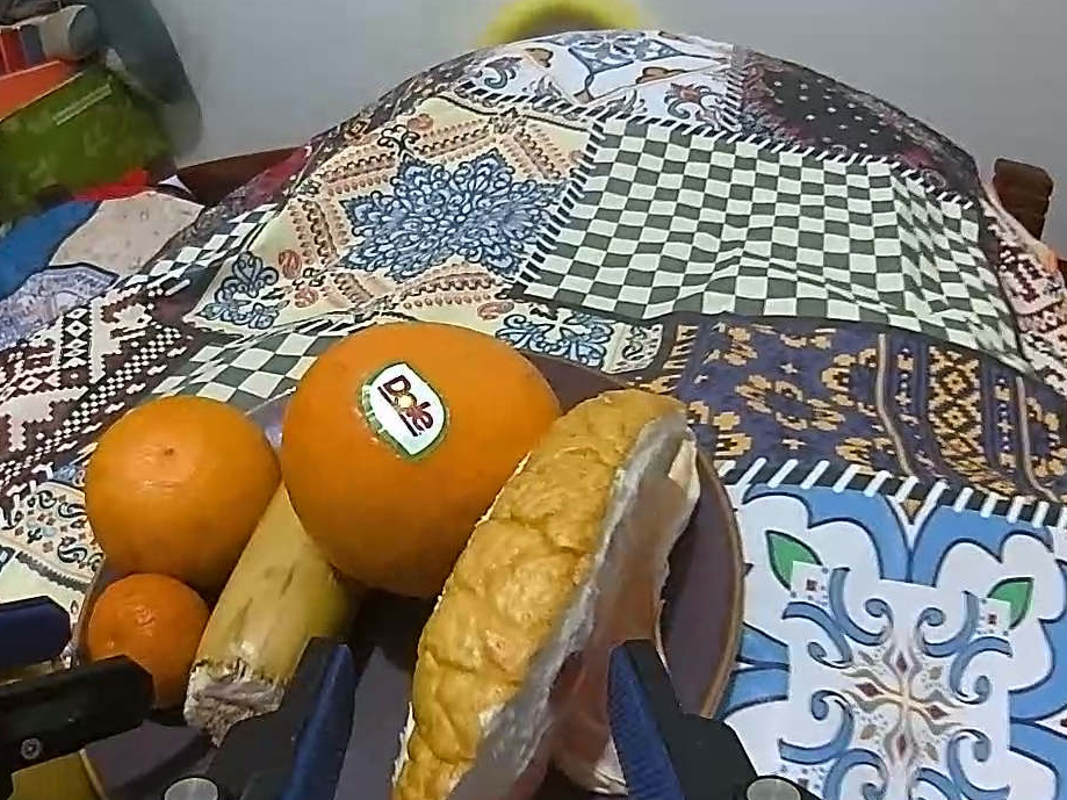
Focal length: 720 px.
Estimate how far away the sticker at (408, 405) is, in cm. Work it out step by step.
Actual span ≈ 1.4 cm
Edges: (380, 434), (429, 385)
Apparent span = √((429 − 380)² + (434 − 385)²) = 69 px
Distance = focal length × actual span / apparent span = 720 × 1.4 / 69 = 14.6 cm
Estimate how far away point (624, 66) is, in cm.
44.5
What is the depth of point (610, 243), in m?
0.363
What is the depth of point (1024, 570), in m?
0.168
